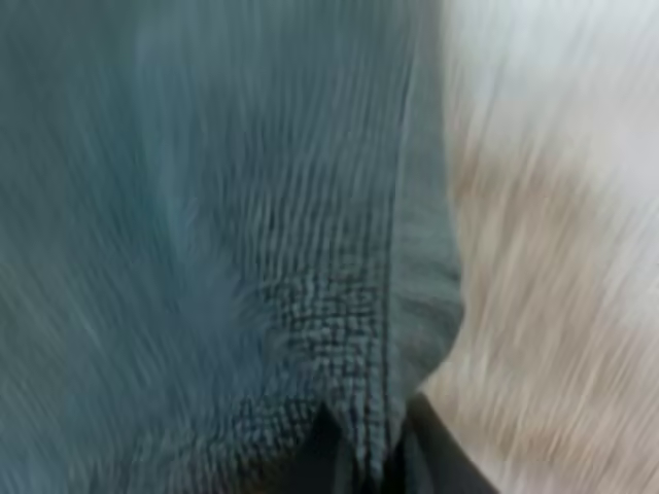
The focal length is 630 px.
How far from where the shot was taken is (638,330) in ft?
0.672

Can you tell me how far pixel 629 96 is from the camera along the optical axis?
0.631 ft

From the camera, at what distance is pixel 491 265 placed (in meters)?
0.205

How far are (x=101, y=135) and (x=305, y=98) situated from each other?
0.184 ft

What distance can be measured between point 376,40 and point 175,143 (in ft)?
0.189

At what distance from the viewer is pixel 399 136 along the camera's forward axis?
157 millimetres

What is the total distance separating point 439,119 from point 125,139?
0.082 m

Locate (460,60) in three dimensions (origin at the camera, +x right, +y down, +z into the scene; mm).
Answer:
(38, -60, 194)

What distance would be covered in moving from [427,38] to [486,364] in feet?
0.355

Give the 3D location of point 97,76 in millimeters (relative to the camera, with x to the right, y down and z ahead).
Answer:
(-62, -46, 163)

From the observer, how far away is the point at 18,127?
167 mm

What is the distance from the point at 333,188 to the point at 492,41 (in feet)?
0.246

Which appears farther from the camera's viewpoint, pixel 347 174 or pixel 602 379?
pixel 602 379

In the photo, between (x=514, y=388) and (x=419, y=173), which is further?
(x=514, y=388)

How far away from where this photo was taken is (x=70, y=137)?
6.61 inches

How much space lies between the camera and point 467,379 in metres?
0.204

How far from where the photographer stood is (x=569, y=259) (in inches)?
8.01

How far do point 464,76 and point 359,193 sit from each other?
6.3 centimetres

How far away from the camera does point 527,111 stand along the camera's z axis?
0.641 feet

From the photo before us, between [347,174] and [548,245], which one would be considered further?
[548,245]

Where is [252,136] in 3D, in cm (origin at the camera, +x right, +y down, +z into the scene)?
(-2.1, -3.1, 16.0)
